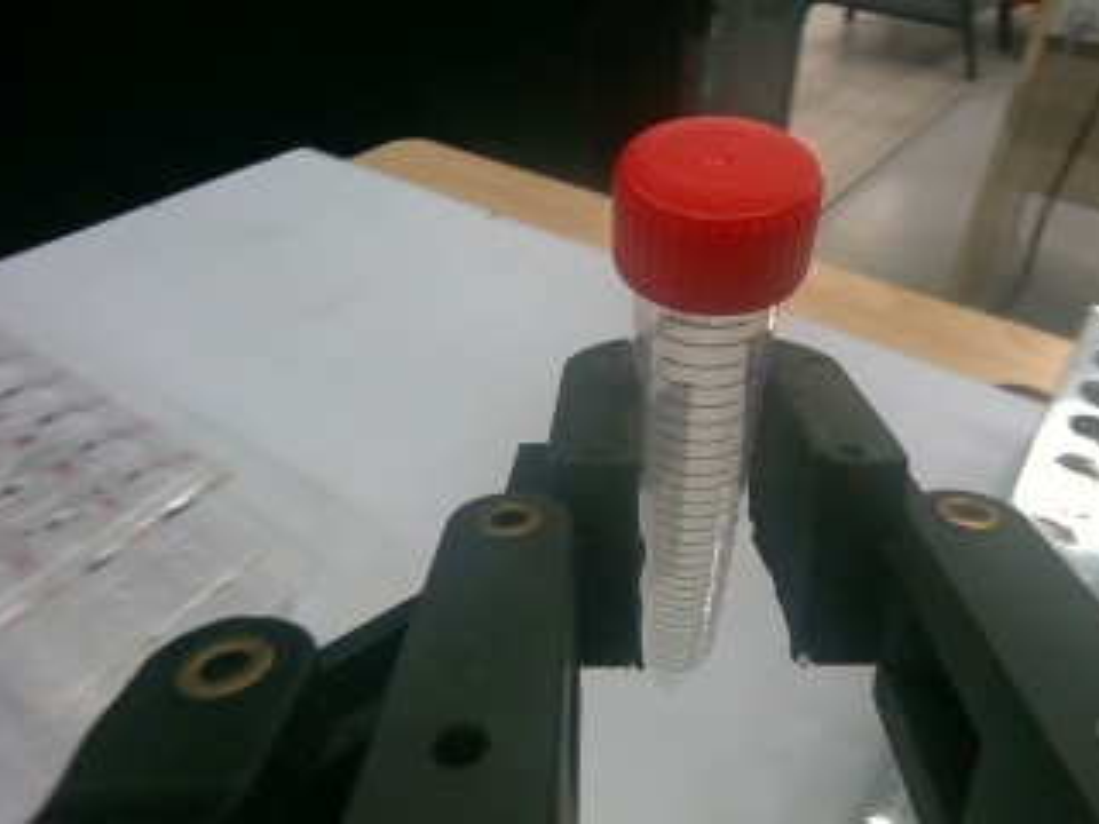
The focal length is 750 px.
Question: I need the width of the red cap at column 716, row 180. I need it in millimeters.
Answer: about 19 mm

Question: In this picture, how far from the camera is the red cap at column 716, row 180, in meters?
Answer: about 0.068 m

